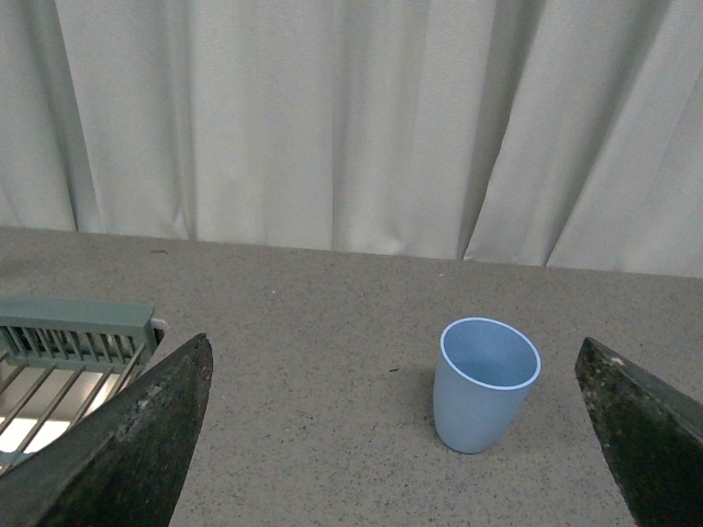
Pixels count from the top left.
**Between the spot at pixel <121, 127> and the spot at pixel <24, 290>, what's the distance? Give it in millimetres.**
244

**From where the camera sits, does the spot at pixel <110, 347> lie nearer than the spot at pixel <690, 213>? Answer yes or no.**
Yes

**how far apart the spot at pixel <18, 203> and the spot at pixel <105, 155>
Give it in millimetres.**
184

**distance from camera to the spot at pixel <18, 203>? Give it in millimetres.**
655

**Calculate the distance from the spot at pixel <110, 347> to the spot at pixel <690, 213>. Give it in millimetres.**
769

